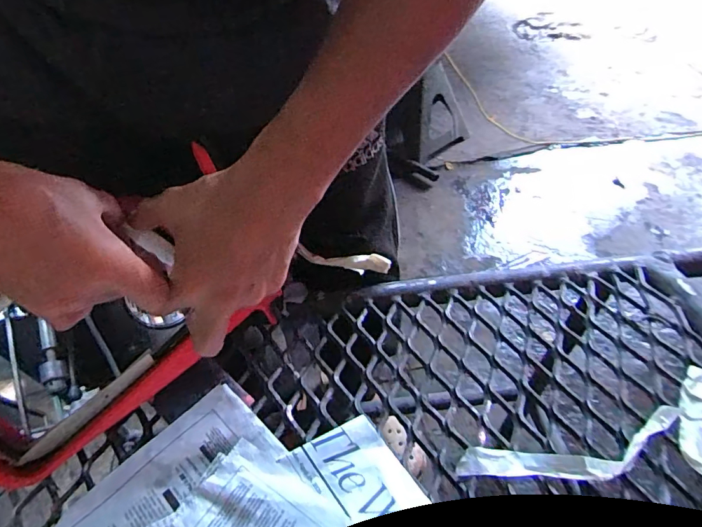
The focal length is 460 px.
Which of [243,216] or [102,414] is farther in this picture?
[102,414]

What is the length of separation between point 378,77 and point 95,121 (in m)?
0.198

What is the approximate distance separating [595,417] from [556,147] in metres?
1.398

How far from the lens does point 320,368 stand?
38.6 cm

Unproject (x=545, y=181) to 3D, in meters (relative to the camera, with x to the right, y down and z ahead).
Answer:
(0.600, -0.254, 1.458)

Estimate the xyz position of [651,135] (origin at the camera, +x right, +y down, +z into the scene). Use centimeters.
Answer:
(102.7, -43.8, 163.2)

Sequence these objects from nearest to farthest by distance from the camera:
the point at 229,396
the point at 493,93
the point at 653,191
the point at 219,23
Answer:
the point at 219,23, the point at 229,396, the point at 653,191, the point at 493,93

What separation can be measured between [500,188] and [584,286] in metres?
0.998

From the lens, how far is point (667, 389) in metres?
0.368

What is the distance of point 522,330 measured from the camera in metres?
0.416

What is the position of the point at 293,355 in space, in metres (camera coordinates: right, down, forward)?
(-0.050, 0.079, 0.391)

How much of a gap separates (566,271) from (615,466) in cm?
19.3

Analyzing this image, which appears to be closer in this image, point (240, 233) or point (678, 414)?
point (240, 233)

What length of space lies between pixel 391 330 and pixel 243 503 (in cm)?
18.5

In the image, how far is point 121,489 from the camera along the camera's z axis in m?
0.313

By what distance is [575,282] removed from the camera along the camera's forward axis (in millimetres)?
455

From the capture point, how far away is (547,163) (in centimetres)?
154.1

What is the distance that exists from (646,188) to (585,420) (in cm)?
129.2

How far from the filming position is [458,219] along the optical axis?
1.291m

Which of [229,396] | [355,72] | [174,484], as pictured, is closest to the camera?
[355,72]

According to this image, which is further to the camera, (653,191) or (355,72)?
(653,191)

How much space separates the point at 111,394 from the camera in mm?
319

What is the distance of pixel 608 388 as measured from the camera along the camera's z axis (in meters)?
0.375
